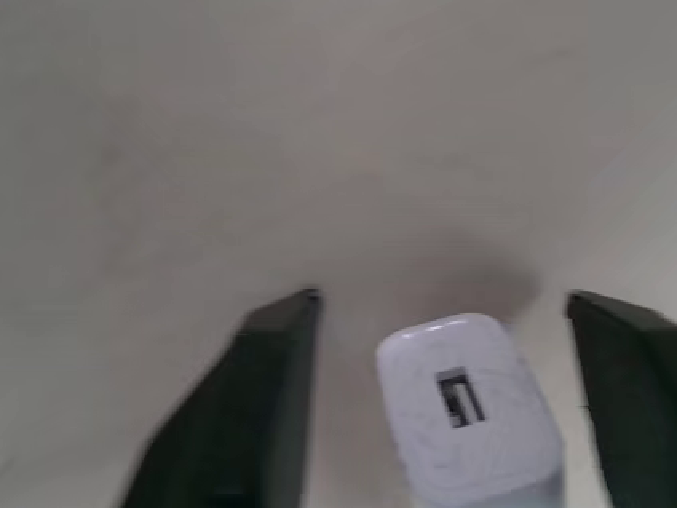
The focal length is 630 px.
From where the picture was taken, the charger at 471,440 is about 8.5 cm away.
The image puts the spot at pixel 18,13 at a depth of 8.7 cm.
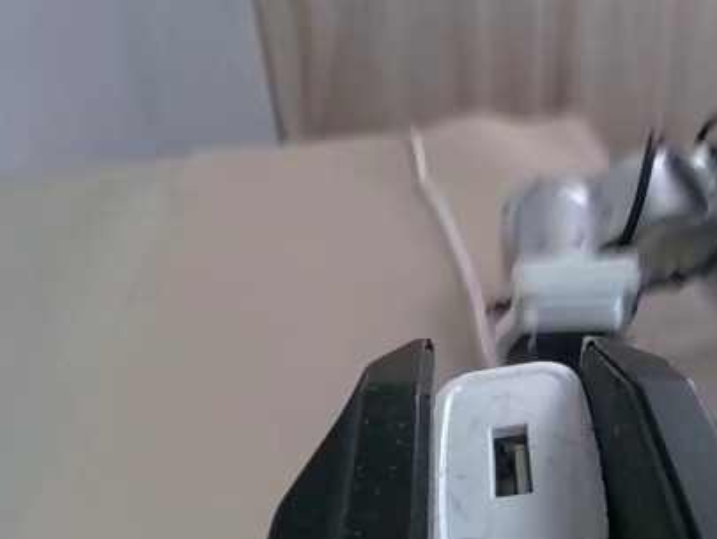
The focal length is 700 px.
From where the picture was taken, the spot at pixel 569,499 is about 7.4 cm away.
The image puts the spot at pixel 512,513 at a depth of 7.5 cm.
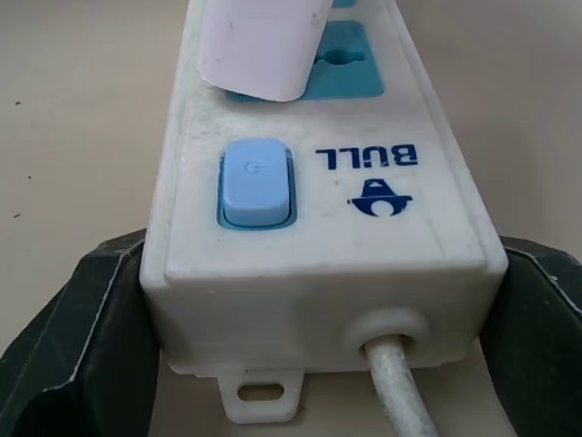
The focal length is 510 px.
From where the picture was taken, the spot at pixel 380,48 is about 10.7 cm away.
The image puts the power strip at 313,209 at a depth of 8.0 cm.
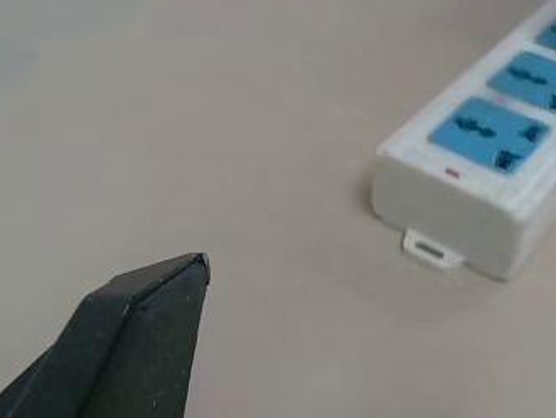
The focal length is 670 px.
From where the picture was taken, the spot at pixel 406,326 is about 23.3 cm away.
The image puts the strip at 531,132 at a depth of 24.4 cm.
